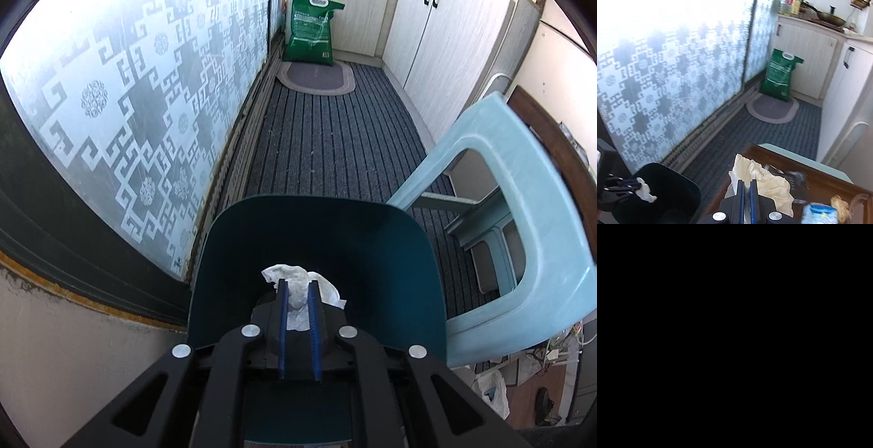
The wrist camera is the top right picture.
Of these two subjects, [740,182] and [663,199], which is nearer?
[740,182]

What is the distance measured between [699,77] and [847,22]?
1601 mm

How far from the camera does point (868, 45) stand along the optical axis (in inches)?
18.49

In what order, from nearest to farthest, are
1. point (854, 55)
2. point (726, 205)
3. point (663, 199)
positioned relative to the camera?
point (726, 205), point (663, 199), point (854, 55)

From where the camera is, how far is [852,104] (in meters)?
0.490

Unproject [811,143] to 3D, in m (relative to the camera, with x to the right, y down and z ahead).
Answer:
(0.497, 0.193, 0.970)

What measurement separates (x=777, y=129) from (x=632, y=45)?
945mm

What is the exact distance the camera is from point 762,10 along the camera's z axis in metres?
1.044

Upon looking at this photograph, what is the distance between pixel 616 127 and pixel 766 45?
54.51 inches

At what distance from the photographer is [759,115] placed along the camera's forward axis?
45.79 inches

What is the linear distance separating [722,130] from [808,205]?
831 millimetres

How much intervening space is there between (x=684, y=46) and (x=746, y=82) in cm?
76.9

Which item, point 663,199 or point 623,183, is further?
point 663,199

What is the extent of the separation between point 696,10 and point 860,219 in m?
0.732

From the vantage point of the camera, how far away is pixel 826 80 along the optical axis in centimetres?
124.3

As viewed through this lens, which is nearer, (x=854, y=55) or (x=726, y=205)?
(x=726, y=205)

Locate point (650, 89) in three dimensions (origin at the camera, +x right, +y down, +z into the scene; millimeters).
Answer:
(-263, -80, 463)

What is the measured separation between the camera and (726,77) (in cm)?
90.5

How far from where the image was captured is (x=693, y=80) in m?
0.648

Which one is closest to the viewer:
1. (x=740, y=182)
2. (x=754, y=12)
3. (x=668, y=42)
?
(x=740, y=182)

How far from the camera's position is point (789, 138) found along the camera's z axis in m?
0.996

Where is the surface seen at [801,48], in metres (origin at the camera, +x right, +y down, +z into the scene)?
(0.545, -0.557, 1.232)

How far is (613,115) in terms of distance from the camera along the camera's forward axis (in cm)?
35.7
